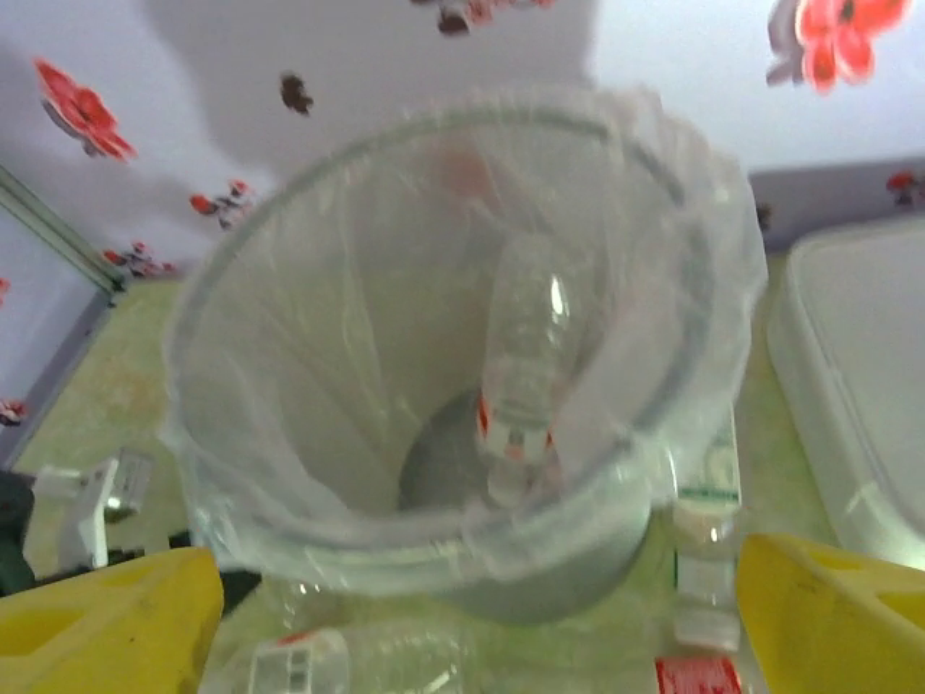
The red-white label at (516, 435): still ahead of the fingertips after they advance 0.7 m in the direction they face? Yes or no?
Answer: No.
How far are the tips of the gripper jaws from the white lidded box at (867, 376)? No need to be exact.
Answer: The distance separating the white lidded box at (867, 376) from the fingertips is 0.38 m.
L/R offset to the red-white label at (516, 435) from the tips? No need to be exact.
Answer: Measured left/right from the fingertips, the red-white label at (516, 435) sits 0.03 m to the right.
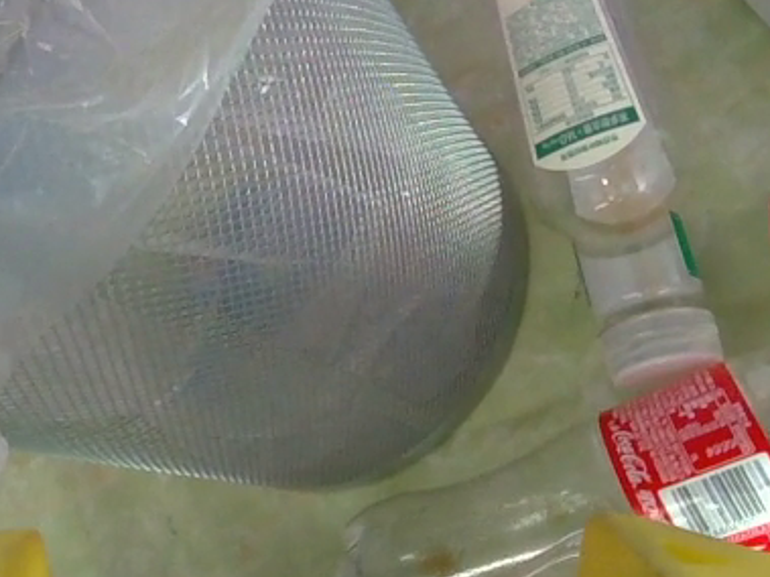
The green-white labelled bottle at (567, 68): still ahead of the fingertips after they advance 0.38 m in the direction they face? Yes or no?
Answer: No.
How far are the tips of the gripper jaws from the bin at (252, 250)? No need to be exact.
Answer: The distance separating the bin from the fingertips is 0.12 m.
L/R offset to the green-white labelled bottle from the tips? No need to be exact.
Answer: Measured left/right from the fingertips, the green-white labelled bottle sits 0.11 m to the right.
